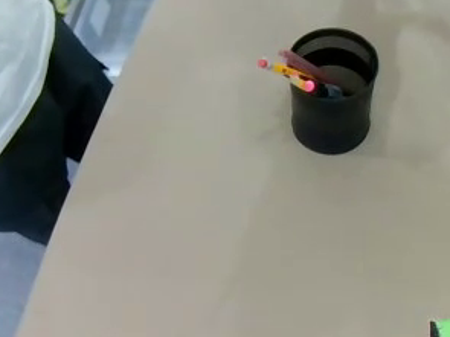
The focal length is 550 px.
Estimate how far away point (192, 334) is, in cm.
49.3
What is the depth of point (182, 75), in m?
0.613
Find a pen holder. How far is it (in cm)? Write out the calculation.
Pixel: (327, 124)
Endpoints: (334, 29), (334, 153)
Size in the image = 153 - 29 = 124 px
True size ≈ 12.2 cm
Depth = focal length * true size / size in the image = 550 * 12.2 / 124 = 54.1 cm
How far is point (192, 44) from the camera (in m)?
0.630
